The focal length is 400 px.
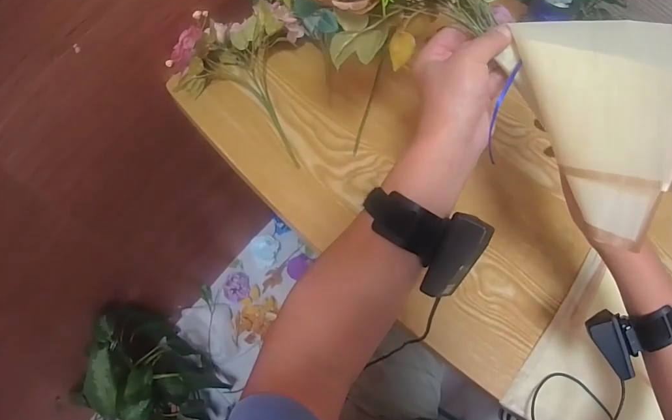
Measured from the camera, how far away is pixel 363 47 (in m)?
0.335

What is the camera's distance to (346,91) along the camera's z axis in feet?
1.856

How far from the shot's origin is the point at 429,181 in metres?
0.302

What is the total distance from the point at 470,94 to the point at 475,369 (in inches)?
12.22

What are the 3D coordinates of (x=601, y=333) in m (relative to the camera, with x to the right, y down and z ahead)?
(0.228, 0.114, 0.287)

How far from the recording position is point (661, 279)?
0.832ft

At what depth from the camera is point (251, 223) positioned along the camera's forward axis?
121.4 cm

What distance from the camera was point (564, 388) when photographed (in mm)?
390

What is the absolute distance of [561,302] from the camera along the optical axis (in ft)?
1.429

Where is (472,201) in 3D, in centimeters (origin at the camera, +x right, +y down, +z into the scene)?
(17.5, -1.0, 49.4)

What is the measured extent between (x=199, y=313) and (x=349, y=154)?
2.860ft

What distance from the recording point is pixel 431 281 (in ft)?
1.002

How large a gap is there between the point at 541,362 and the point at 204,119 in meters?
0.576

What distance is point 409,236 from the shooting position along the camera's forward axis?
0.305 m

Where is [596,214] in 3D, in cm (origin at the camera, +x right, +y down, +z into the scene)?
(17.6, 0.4, 23.3)

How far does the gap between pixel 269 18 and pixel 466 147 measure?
1.266 feet

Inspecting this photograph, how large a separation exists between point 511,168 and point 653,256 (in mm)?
269

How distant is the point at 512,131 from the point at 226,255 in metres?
0.936
